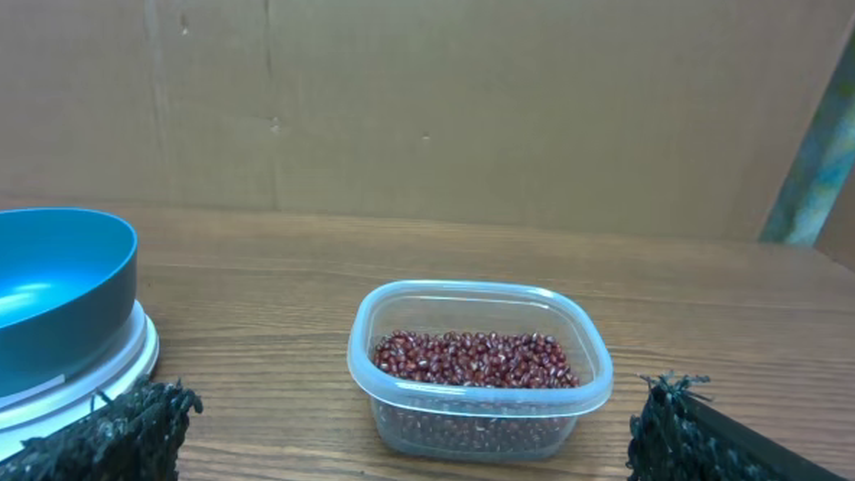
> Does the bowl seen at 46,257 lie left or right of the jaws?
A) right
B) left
B)
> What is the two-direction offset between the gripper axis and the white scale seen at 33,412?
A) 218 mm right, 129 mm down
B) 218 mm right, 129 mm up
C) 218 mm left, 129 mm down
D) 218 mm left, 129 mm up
C)
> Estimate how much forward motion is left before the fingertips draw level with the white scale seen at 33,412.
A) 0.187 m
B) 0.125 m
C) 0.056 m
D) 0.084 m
B)
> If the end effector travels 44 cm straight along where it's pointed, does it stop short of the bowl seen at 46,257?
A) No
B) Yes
A)
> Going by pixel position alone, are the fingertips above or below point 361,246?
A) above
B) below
B)
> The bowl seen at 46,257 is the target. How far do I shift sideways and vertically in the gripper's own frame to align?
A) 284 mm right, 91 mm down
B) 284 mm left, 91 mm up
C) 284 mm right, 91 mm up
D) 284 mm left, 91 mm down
D)
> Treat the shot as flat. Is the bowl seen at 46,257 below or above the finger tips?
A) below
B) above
B)
